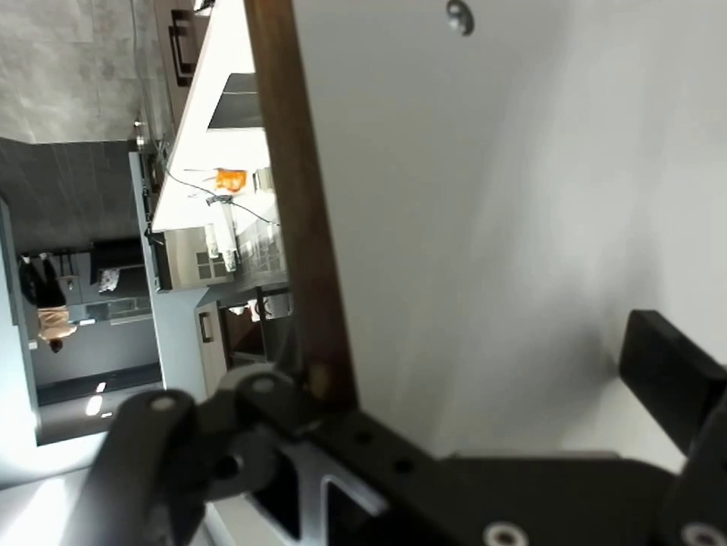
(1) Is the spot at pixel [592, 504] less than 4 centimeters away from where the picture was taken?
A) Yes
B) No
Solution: B) No
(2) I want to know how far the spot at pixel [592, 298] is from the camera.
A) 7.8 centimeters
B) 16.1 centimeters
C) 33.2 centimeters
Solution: B) 16.1 centimeters
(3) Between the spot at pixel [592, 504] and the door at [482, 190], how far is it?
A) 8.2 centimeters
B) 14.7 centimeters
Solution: A) 8.2 centimeters
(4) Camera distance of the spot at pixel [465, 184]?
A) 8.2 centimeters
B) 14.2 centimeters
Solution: B) 14.2 centimeters
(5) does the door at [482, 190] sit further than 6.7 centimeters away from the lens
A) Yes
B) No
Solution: A) Yes
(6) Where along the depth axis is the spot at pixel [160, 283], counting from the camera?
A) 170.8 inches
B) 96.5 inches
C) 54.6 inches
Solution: A) 170.8 inches
